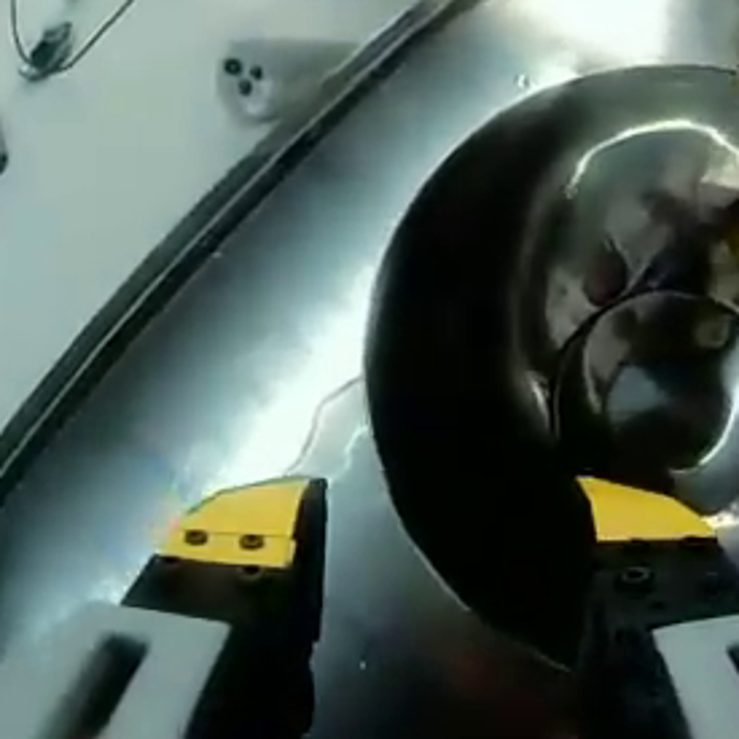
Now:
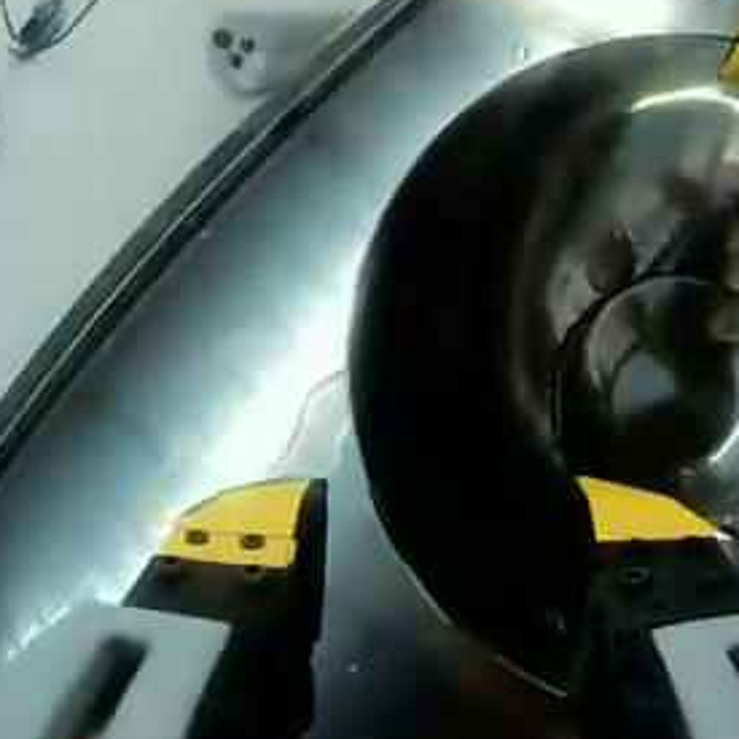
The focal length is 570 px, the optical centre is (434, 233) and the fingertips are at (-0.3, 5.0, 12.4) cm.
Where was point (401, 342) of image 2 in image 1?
[410, 353]
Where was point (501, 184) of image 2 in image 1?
[500, 204]
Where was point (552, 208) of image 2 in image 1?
[547, 225]
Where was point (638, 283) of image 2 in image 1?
[629, 298]
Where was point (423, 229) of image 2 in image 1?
[429, 247]
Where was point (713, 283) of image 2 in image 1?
[699, 296]
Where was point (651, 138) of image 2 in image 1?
[637, 161]
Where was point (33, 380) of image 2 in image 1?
[47, 396]
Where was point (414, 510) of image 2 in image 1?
[427, 511]
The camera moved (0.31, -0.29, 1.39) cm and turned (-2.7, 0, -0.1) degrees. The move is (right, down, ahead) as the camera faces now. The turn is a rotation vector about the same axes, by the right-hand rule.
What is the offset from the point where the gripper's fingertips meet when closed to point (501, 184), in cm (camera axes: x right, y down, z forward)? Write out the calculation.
In image 1: (500, 204)
Lens distortion: small
Without the rotation = (500, 204) rotated by (2.7, 0, 0.1) degrees = (500, 177)
Parallax in y = 177 - 184 = -7 px, too small to triangulate
Depth ≈ 16.3 cm
Right of the camera = (x - centre x) × depth / focal length = (501 - 434) × 16.3 / 570 = 1.9 cm
Down from the camera = (y - centre y) × depth / focal length = (184 - 233) × 16.3 / 570 = -1.4 cm
Offset = (right, down, depth) - fingertips = (1.9, -1.4, 16.3) - (-0.3, 5.0, 12.4) = (2.2, -6.4, 3.9) cm
Between the fingers? no
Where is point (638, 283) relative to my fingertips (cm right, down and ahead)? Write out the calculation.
In image 1: (629, 298)
Lens distortion: too large to triangulate
Depth ≈ 17.8 cm
Right of the camera ≈ 6.7 cm
Down from the camera ≈ 1.6 cm
Offset = (right, down, depth) - fingertips = (6.7, 1.6, 17.8) - (-0.3, 5.0, 12.4) = (7.0, -3.4, 5.4) cm
Between the fingers? no
